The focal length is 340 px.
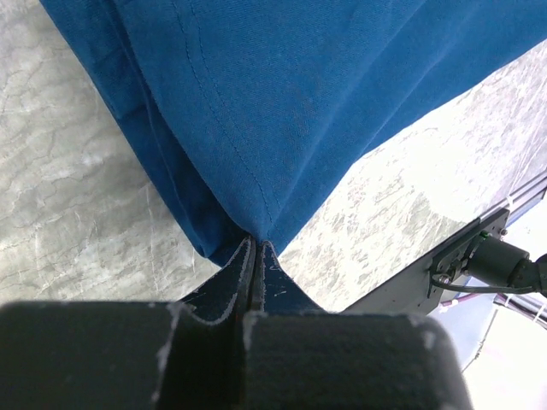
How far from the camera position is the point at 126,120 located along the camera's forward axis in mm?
140

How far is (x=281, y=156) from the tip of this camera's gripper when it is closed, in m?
0.059

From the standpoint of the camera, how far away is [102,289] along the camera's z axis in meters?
0.169

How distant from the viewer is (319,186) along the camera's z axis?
21.6 centimetres

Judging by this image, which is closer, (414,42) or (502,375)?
(414,42)

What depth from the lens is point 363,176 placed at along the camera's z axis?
0.865 ft

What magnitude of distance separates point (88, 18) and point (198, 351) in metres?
0.126

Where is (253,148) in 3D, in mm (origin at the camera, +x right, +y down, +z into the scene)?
(-10, -31, 175)

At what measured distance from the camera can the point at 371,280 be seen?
343 mm

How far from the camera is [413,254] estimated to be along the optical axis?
38.0 centimetres

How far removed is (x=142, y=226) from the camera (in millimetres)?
168

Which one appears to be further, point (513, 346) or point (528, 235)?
point (513, 346)

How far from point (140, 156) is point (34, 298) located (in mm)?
81

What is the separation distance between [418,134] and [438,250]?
19.3 cm

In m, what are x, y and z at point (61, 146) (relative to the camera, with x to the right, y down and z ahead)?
(-0.085, -0.025, 0.134)

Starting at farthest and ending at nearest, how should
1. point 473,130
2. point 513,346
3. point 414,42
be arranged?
point 513,346 > point 473,130 > point 414,42

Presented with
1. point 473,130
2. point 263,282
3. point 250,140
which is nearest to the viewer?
point 263,282

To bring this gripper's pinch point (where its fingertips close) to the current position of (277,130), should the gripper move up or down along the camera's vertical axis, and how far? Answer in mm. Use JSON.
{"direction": "up", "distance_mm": 59}

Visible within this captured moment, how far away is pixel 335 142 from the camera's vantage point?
21.5 centimetres

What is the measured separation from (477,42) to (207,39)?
242 mm

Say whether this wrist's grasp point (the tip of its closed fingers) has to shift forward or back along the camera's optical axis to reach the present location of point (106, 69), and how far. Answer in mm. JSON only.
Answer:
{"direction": "back", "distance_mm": 21}

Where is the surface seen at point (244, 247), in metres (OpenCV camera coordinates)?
(-0.011, 0.016, 0.131)

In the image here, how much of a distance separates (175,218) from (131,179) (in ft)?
0.098

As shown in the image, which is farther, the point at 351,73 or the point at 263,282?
the point at 351,73

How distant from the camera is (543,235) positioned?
2.166 feet

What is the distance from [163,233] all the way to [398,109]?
0.188 m

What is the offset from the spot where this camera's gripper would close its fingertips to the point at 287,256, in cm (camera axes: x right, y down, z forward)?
(1.7, 1.9, 9.6)
